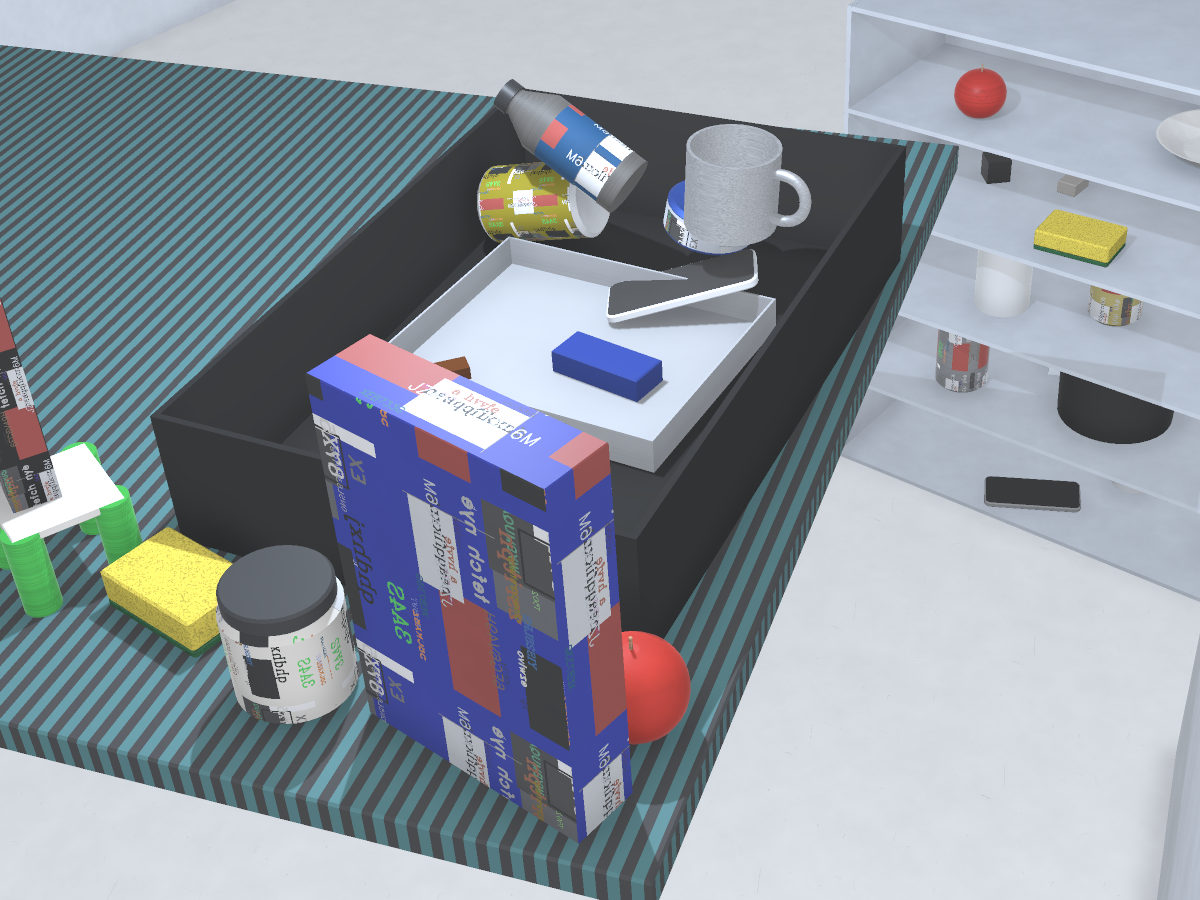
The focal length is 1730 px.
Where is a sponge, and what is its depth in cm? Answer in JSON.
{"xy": [169, 589], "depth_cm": 126.9}
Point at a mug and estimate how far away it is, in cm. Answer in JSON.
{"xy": [737, 192], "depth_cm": 148.9}
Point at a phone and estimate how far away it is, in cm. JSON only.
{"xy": [683, 291], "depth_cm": 155.7}
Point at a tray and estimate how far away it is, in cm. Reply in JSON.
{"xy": [568, 299], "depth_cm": 161.4}
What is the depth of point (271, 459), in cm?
126.6
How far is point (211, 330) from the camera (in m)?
1.62
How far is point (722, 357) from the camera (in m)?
1.47
